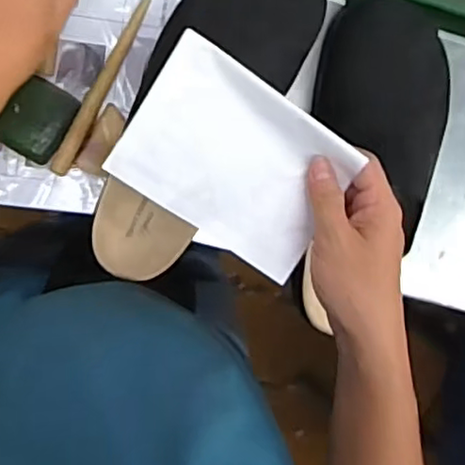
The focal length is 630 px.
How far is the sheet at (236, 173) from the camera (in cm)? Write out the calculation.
Endpoints: (131, 119), (310, 242)
Physical span ≈ 14.8 cm
Apparent span = √((310 − 131)² + (242 − 119)²) = 217 px
Distance = focal length × physical span ÷ apparent span = 630 × 14.8 ÷ 217 = 43.0 cm
